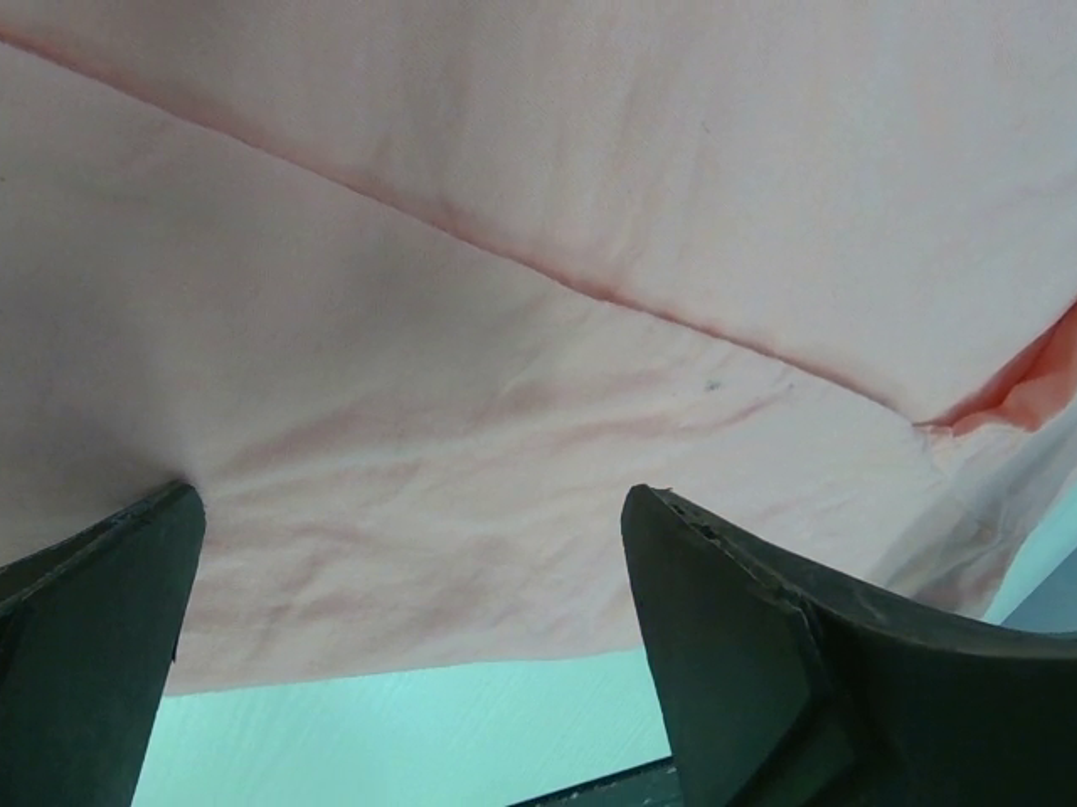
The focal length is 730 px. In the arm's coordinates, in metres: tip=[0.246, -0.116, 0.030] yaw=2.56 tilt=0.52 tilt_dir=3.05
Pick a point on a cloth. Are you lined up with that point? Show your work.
Cloth: pixel (426, 337)
Spot straight below the gripper: (378, 440)
Error right in the picture ≈ 0.012 m
Error up in the picture ≈ 0.024 m
Picture right, in the arm's axes = (cos(yaw), sin(yaw)) = (cos(2.56), sin(2.56)) = (-0.836, 0.549)
Picture up, in the arm's axes = (-sin(yaw), cos(yaw)) = (-0.549, -0.836)
Move = error right × picture right + error up × picture up = 0.012 × (-0.836, 0.549) + 0.024 × (-0.549, -0.836) = (-0.023, -0.013) m
Target = tip + move = (0.246, -0.116) + (-0.023, -0.013) = (0.223, -0.129) m
Distance to move = √((-0.023)² + (-0.013)²) = 0.026 m
Lined up (within 0.02 m)? 0.026 ≥ 0.02, so no
